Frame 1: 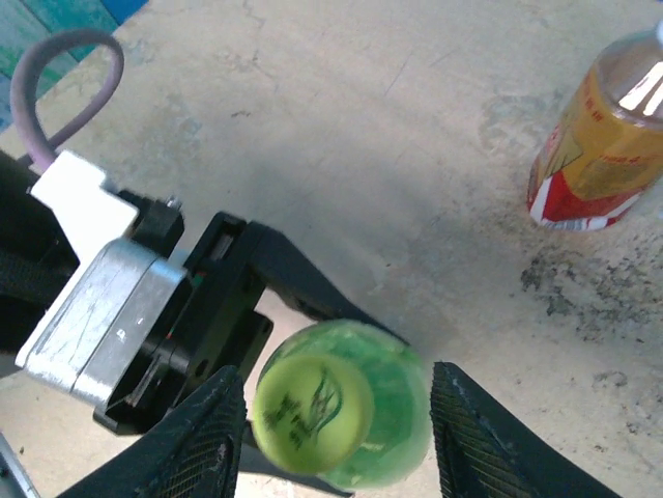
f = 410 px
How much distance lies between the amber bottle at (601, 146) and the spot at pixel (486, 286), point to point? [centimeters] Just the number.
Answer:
13.4
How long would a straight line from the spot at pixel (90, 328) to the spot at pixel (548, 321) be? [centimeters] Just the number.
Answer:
30.3
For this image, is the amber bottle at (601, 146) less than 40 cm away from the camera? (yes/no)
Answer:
Yes.
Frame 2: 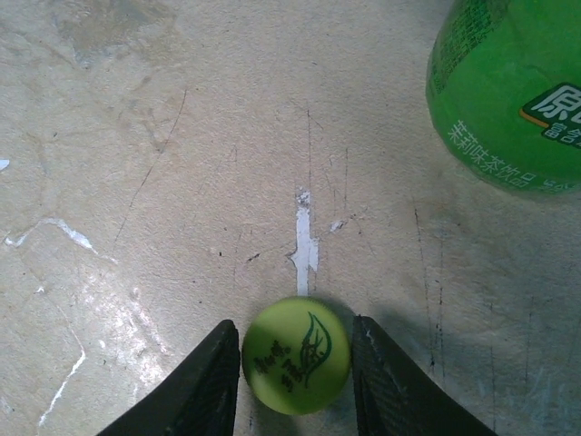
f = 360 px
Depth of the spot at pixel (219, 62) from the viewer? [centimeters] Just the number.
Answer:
12.8
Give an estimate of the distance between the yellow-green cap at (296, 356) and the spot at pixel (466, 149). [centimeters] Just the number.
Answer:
7.4
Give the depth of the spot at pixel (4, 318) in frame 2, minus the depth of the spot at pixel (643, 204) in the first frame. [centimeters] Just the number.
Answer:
-21.5
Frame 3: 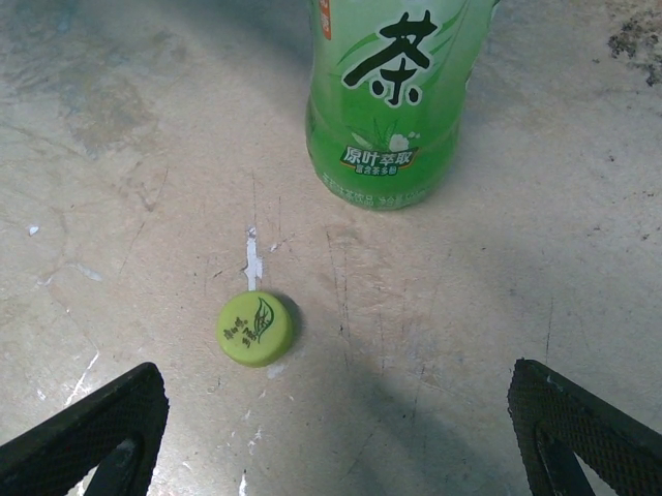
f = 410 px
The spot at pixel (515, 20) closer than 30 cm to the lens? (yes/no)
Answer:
Yes.
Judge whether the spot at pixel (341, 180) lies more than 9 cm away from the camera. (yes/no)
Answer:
Yes.
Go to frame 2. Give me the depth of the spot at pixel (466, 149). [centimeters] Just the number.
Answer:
10.0
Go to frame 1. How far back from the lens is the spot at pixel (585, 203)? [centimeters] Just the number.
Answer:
28.0
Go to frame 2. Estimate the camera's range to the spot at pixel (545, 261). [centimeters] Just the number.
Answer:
10.6
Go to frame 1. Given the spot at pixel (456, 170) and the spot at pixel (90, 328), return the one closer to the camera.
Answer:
spot at pixel (90, 328)
